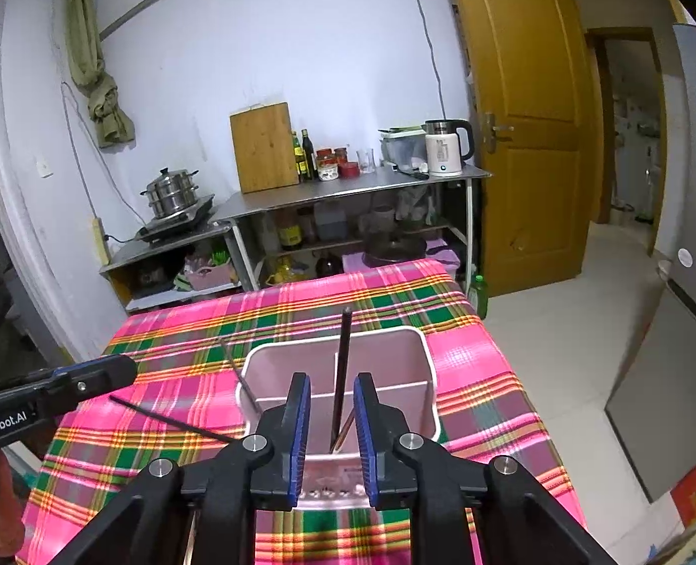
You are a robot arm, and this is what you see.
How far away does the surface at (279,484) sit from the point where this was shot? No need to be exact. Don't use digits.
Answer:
Six centimetres
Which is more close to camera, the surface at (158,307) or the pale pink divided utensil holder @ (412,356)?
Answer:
The pale pink divided utensil holder @ (412,356)
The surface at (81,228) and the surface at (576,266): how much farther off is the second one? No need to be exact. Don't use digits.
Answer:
Sixty centimetres
